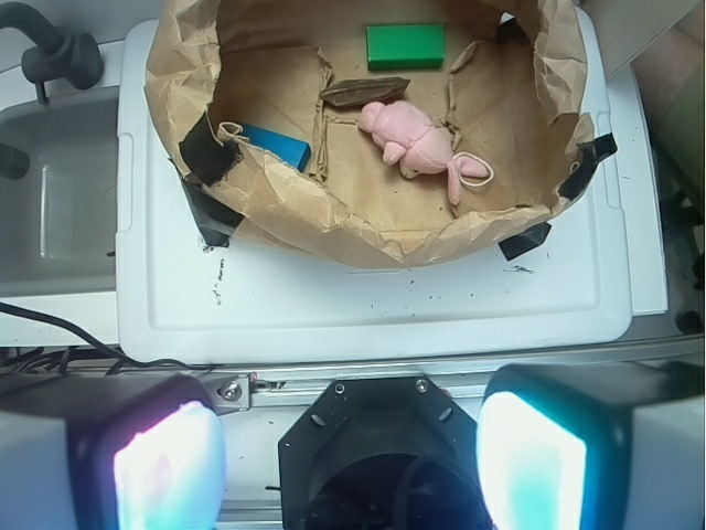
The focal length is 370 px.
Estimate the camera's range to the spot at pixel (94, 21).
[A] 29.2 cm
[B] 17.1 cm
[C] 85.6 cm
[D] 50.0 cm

A

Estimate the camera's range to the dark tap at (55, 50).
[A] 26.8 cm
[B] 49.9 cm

A

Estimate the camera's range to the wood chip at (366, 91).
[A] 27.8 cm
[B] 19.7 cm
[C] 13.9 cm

A

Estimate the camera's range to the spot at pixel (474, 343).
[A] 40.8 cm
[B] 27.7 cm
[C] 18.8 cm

B

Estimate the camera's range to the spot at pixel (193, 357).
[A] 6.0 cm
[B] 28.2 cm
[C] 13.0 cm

B

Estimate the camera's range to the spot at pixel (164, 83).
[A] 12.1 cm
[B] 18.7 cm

B

